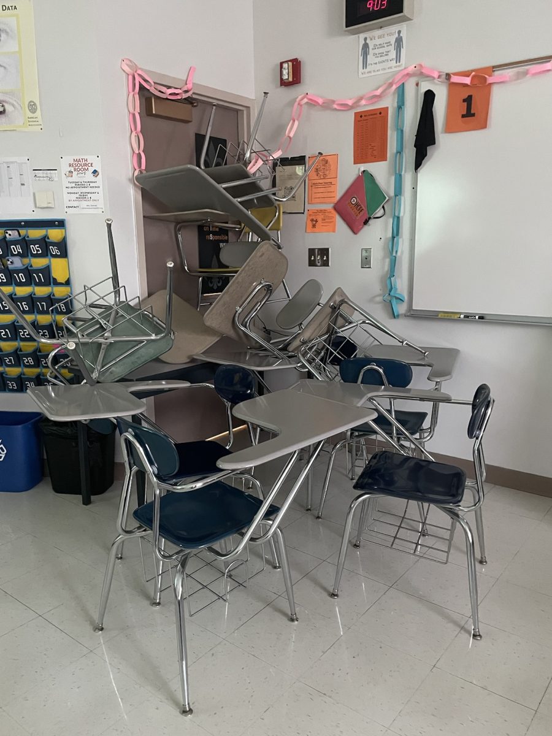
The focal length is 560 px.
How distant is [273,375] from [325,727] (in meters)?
2.69

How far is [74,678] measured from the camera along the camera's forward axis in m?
1.81

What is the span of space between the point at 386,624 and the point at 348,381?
45.3 inches

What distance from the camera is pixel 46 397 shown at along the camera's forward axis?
2.09 m

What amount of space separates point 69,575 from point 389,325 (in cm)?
225

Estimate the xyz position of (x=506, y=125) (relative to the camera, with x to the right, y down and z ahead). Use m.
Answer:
(1.19, -1.25, 2.87)

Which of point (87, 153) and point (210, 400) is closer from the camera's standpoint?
point (87, 153)

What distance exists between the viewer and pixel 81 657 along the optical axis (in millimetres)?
1901

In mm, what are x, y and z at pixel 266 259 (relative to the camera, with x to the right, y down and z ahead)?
(-47, -537, 2762)

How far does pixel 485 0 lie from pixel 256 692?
10.8ft

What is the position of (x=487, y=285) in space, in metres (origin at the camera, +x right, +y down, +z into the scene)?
(1.16, -0.45, 3.05)

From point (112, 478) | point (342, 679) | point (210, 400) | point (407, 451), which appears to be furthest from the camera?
point (210, 400)

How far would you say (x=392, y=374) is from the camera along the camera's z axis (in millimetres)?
2770

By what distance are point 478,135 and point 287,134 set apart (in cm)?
124

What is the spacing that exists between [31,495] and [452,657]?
7.71ft

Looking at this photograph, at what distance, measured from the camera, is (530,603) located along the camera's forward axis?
2146 mm

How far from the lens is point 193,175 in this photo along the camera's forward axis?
2666mm

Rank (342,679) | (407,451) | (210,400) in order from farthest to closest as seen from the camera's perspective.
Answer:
(210,400) > (407,451) > (342,679)

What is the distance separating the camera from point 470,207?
3.04 meters

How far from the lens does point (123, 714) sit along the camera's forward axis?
166 centimetres

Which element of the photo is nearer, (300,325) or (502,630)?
(502,630)

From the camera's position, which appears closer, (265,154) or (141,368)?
(141,368)

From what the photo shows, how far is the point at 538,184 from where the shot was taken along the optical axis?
2.82m
